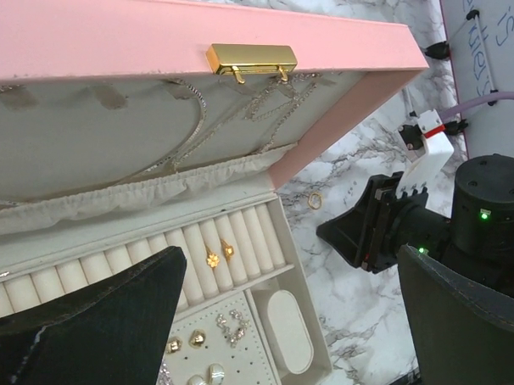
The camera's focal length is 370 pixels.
the gold stud at <198, 337> horizontal side vs hand: left
the lid at <101, 99> distance from lens: 5 inches
hand lateral shift for the box at <86, 80>: left: 2 inches
the lid at <101, 99> horizontal side vs hand: left
